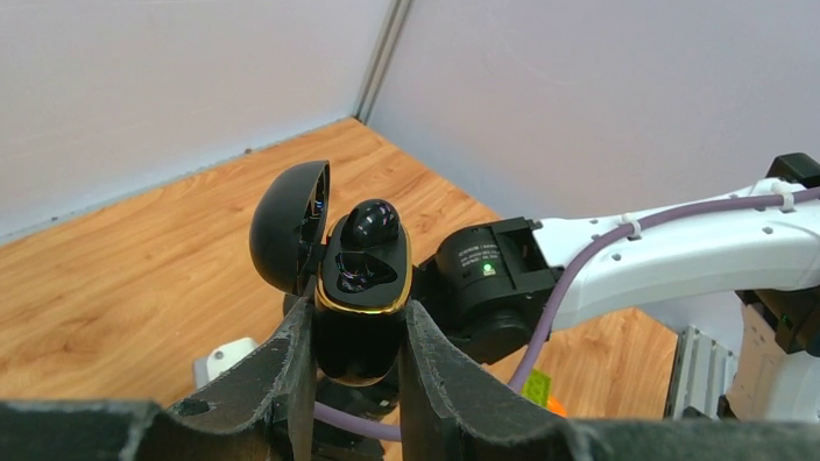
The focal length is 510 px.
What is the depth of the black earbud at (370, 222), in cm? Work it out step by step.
Actual span: about 1.4 cm
Edge pixels: (341, 231), (397, 216)
Span in the image = sqrt((397 - 341)^2 + (231 - 216)^2) = 58 px
Distance from the camera = focal length * actual span / span in the image = 510 * 1.4 / 58 = 12.3 cm
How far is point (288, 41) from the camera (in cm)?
75.0
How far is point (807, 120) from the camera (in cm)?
66.9
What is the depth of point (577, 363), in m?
0.697
